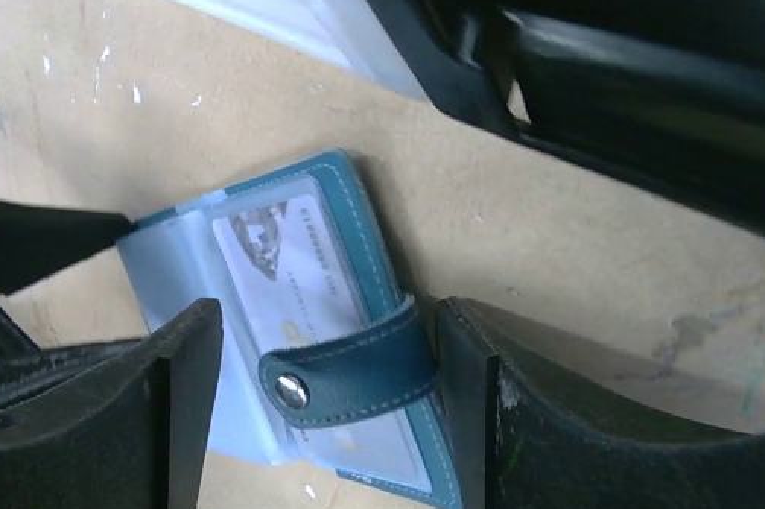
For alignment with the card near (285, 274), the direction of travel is left.
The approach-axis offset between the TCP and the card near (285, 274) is 2.1 cm.
